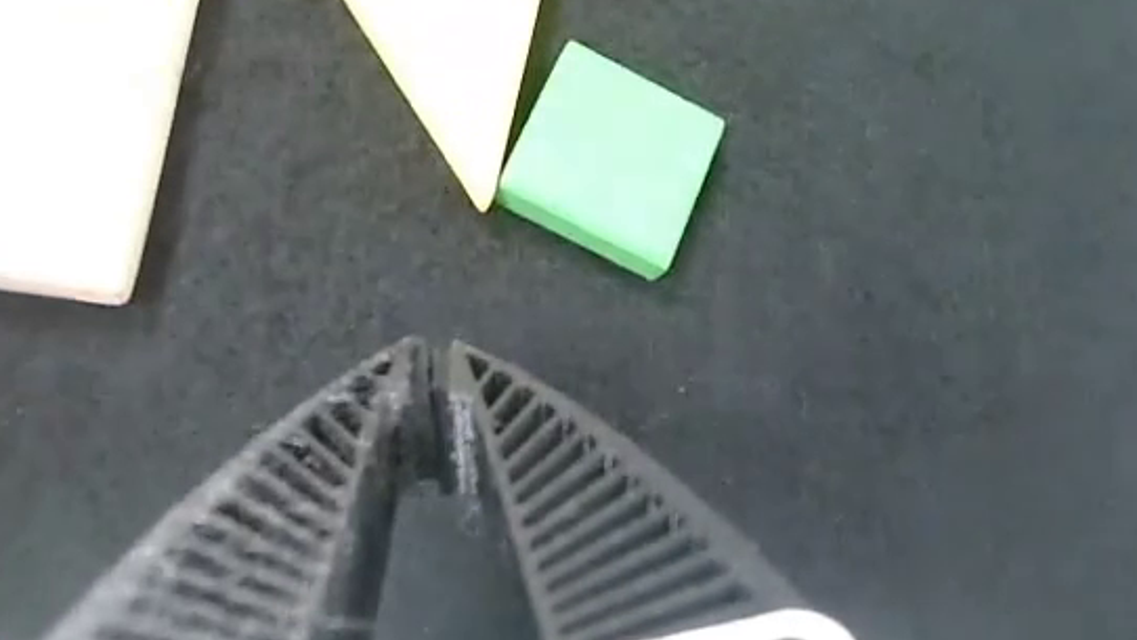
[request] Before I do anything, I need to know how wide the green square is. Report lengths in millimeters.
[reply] About 36 millimeters
